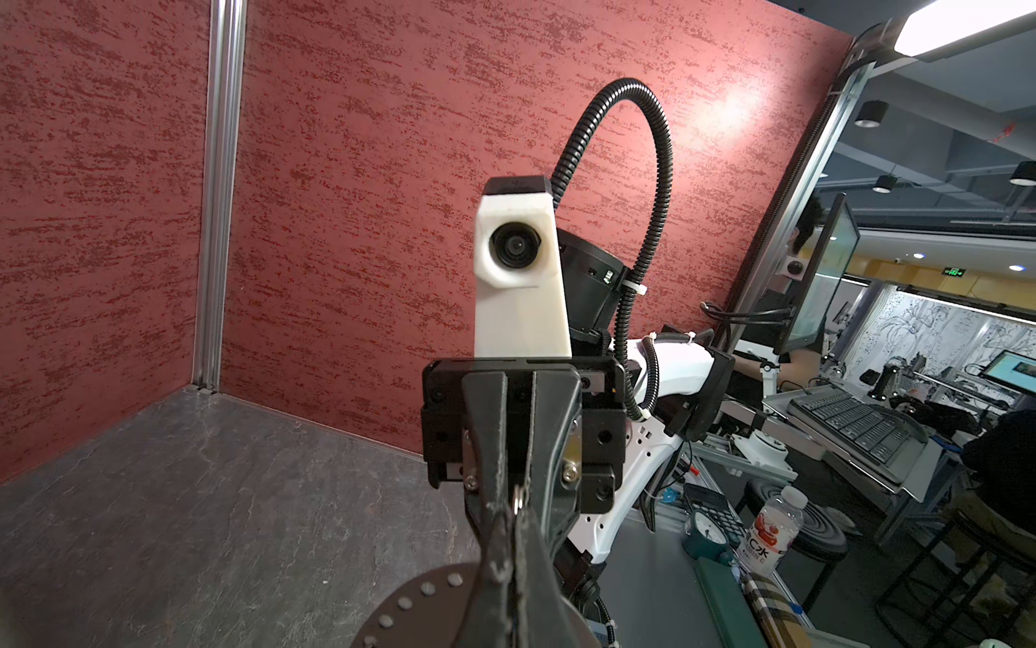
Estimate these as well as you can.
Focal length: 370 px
<question>how far away is the bottle from the camera in this shot</question>
<answer>71.2cm, roughly.</answer>
<question>How big is the bottle along its longest side?</question>
<answer>Approximately 17.8cm.</answer>
